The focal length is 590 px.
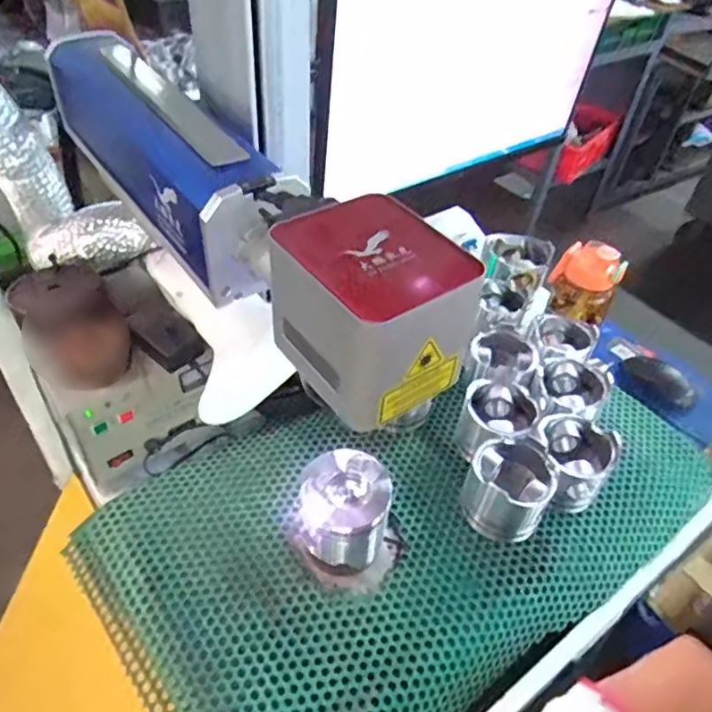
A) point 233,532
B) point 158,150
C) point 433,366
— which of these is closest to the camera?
point 433,366

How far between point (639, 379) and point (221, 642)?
692 millimetres

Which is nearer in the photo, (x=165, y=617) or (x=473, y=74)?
(x=165, y=617)

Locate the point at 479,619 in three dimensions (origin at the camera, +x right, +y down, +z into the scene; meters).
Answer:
(0.128, 0.274, 0.626)

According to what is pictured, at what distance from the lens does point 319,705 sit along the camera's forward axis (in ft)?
1.820

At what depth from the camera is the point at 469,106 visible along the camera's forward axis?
127.8cm

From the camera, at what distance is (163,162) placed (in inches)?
20.56

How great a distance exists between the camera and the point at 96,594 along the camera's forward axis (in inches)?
24.78

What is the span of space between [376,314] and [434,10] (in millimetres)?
1002

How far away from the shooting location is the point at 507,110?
3.989 feet

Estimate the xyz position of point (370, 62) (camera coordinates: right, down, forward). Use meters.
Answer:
(0.033, -0.675, 1.343)

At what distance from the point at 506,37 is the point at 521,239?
0.361 metres

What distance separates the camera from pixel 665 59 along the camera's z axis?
2325 millimetres

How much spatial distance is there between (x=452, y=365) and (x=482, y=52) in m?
0.931

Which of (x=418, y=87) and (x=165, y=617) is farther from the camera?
(x=418, y=87)

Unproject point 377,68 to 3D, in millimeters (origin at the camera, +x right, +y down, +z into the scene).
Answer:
(49, -662, 1348)

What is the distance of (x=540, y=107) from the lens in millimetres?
1157

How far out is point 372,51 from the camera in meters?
1.317

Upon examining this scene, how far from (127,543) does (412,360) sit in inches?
17.62

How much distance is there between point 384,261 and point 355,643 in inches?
16.12

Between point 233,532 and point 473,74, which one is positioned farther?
point 473,74

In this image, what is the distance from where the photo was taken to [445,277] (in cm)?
37.2

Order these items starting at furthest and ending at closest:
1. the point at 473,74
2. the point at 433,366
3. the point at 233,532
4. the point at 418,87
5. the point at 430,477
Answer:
the point at 418,87 → the point at 473,74 → the point at 430,477 → the point at 233,532 → the point at 433,366
